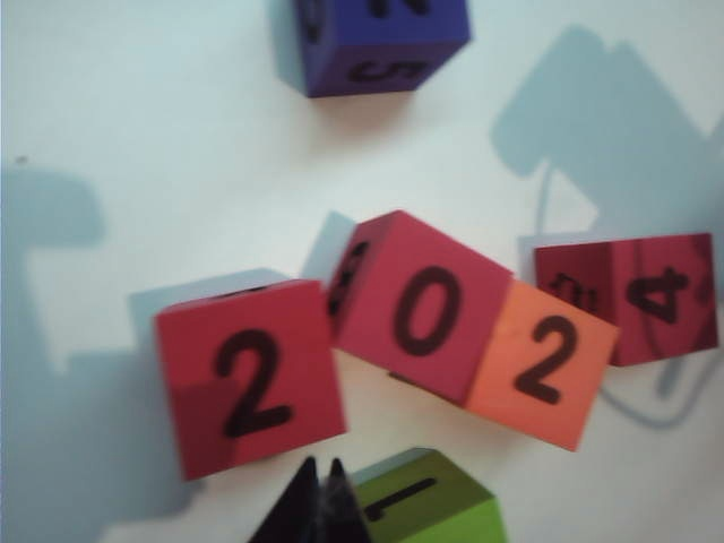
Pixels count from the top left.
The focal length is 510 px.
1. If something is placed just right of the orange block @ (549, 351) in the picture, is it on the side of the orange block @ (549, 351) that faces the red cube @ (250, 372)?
no
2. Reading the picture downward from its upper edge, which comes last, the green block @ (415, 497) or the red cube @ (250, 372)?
the green block
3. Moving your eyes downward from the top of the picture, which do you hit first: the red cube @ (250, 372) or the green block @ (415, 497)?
the red cube
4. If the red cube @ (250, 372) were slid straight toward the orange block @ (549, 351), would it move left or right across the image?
right
